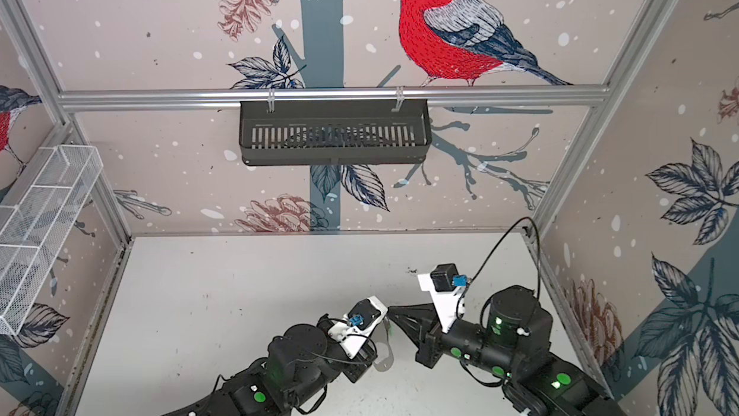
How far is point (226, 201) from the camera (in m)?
1.23
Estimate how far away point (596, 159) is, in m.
1.03
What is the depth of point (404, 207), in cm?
123.7
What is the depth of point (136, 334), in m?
1.05
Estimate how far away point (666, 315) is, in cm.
80.2
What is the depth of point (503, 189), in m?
1.18
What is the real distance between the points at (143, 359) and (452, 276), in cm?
73.5
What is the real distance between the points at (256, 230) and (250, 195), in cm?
13.1
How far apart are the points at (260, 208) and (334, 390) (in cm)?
56.6
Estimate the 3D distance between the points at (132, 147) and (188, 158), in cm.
13.6
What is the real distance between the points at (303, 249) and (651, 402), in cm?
87.5
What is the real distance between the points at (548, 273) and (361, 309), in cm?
87.3
